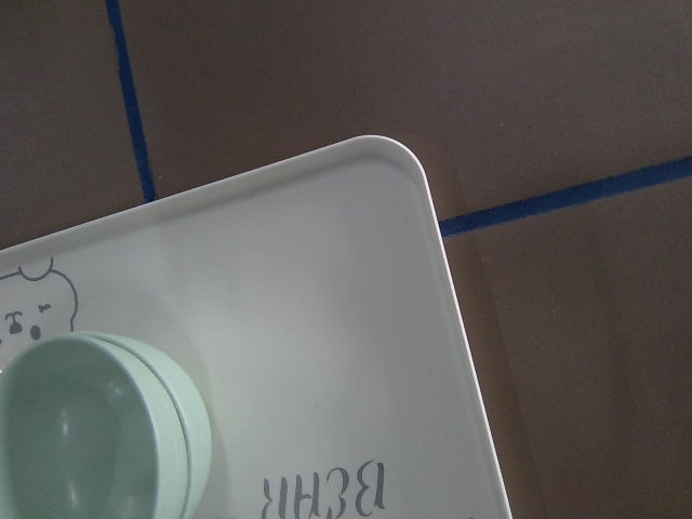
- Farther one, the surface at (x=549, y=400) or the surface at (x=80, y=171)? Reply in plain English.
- The farther one is the surface at (x=80, y=171).
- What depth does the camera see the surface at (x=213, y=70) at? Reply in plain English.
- 0.326 m or so.
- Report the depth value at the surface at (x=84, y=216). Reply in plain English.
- The depth is 0.346 m.
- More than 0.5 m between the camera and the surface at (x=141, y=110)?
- no
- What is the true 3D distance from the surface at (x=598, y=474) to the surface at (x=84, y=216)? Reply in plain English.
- It comes to 0.353 m.
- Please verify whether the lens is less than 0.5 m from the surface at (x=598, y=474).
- yes
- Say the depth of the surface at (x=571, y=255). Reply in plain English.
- Around 0.267 m.
